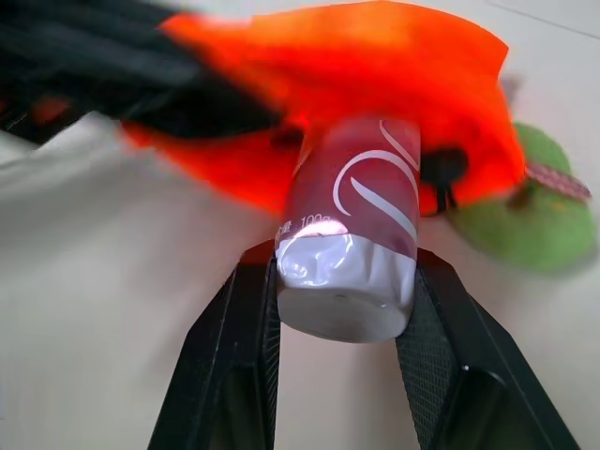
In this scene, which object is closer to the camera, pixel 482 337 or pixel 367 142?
pixel 482 337

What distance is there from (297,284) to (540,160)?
158mm

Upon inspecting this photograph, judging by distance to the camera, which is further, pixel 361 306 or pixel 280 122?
pixel 280 122

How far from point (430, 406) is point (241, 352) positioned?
0.035 meters

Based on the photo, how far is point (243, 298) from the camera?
69mm

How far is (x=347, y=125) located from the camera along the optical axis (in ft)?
0.324

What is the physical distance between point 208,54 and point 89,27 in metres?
0.027

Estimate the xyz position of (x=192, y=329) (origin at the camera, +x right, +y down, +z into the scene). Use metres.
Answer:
(-0.018, 0.019, 0.065)

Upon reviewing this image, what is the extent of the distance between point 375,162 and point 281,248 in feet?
0.098

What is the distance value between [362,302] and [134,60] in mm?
71

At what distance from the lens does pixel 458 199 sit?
146 mm

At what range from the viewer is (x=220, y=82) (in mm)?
87

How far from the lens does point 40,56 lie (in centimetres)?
8.1

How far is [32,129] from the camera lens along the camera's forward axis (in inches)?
4.79

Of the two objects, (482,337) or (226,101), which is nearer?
(482,337)

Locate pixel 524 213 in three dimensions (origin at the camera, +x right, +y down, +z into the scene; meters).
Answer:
(0.100, -0.005, 0.160)

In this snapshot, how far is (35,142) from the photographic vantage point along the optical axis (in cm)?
12.7

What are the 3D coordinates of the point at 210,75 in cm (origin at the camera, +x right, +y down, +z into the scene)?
(-2.0, -3.4, 8.5)

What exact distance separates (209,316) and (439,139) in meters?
0.087

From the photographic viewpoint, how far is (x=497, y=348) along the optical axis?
0.196 ft

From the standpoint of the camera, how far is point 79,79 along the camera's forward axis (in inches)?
3.28
